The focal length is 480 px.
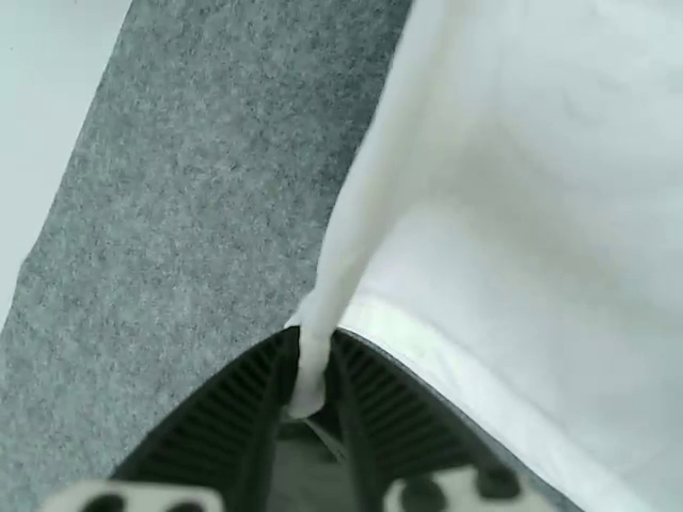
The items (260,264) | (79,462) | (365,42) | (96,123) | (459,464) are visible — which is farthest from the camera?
(79,462)

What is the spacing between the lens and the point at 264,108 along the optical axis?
0.777 ft

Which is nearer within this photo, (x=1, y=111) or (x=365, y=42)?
(x=365, y=42)

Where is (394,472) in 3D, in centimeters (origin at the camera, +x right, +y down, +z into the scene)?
(0.9, 3.7, 8.2)

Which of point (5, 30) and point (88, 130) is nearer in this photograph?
point (5, 30)

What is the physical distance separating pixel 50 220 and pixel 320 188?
0.597ft

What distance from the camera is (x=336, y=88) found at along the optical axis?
0.22 meters

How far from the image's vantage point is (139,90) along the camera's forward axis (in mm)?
264

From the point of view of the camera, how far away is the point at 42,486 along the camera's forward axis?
0.32 metres

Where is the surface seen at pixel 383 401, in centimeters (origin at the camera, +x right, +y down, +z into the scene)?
(0.9, 3.0, 10.1)

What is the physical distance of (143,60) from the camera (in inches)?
10.30

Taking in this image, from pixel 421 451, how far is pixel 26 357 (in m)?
0.32

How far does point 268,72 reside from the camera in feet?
0.77

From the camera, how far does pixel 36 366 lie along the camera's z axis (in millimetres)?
313

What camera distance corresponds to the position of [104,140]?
10.89 inches

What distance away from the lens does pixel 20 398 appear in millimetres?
322

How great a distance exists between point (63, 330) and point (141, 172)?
0.12 metres

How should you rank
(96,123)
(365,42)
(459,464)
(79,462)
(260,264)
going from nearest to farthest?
(459,464) < (365,42) < (260,264) < (96,123) < (79,462)

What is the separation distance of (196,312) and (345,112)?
13.1cm

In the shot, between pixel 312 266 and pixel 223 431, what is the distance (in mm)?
145

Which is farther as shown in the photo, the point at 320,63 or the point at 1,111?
the point at 1,111

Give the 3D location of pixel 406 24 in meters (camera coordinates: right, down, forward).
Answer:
(0.028, -0.100, 0.207)

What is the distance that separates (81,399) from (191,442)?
25.7 centimetres
